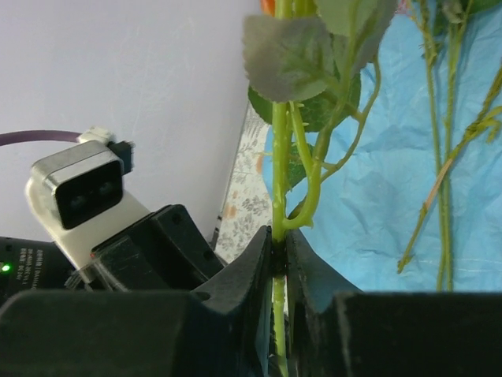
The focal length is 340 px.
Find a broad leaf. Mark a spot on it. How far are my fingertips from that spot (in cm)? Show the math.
Where the fingertips would meet: pixel (279, 233), depth ≈ 14.9 cm
Broad leaf: pixel (288, 57), depth ≈ 8.9 cm
Ahead = object depth − fingertip depth = 8.9 − 14.9 = -6.0 cm
Right of the fingertips ≈ 0.3 cm
Down from the fingertips ≈ -5.3 cm
Distance = √(ahead² + right² + down²) = √((-6.0)² + 0.3² + (-5.3)²) = 8.0 cm
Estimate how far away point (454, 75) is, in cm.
35.1
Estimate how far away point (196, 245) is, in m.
0.22
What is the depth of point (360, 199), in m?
0.44
